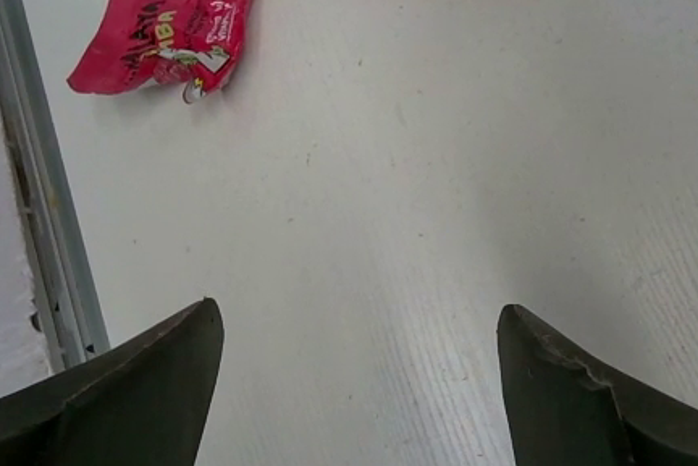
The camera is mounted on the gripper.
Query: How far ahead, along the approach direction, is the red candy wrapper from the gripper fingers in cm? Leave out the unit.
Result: 24.4
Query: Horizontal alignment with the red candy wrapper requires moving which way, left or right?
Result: left
